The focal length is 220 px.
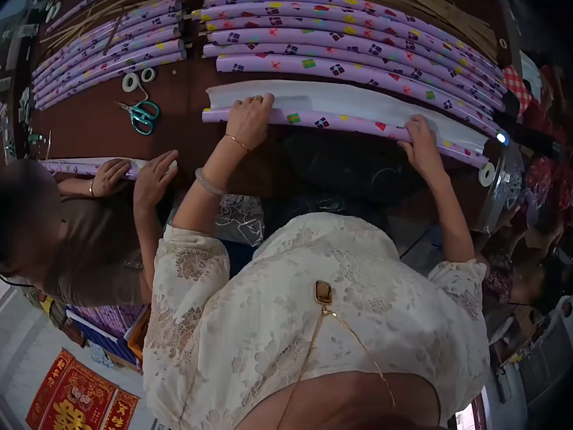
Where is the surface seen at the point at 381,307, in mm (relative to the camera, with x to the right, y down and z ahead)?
(100, 94, 198)

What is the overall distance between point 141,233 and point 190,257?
22.0 centimetres

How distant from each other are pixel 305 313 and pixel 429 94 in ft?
1.548

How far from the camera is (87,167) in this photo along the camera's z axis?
0.461m

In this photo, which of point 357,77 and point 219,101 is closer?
point 357,77

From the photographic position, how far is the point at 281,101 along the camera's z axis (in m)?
0.387

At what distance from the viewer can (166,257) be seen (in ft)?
0.908

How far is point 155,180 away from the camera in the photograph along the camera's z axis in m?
0.388

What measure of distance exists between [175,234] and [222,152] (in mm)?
151

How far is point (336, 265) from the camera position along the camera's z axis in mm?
234

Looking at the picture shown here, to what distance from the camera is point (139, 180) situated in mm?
391

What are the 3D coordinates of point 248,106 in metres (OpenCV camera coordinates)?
(-0.061, -0.186, 0.339)

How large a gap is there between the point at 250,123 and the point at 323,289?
278 millimetres

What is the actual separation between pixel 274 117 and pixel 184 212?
233 mm

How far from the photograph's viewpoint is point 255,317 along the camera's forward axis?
18.2cm

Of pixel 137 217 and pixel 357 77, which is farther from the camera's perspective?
pixel 137 217

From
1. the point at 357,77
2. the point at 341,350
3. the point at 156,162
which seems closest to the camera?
the point at 341,350

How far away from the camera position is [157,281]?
0.250 meters

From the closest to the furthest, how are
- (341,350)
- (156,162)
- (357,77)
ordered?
(341,350) < (357,77) < (156,162)

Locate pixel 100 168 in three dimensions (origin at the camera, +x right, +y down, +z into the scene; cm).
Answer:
(-51.0, -13.5, 43.6)

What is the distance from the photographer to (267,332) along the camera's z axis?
0.555 ft

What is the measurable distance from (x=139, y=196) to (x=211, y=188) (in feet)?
0.663
